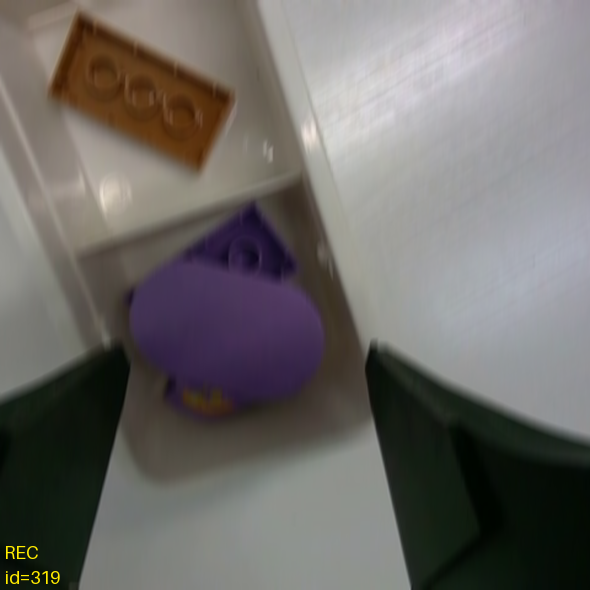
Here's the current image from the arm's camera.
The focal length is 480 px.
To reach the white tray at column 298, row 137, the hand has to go right.
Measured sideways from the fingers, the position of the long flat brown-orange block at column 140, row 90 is four centimetres left.
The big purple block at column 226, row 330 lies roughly one centimetre from the fingertips.
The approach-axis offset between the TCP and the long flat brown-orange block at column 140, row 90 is ten centimetres.
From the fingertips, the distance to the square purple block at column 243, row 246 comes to five centimetres.
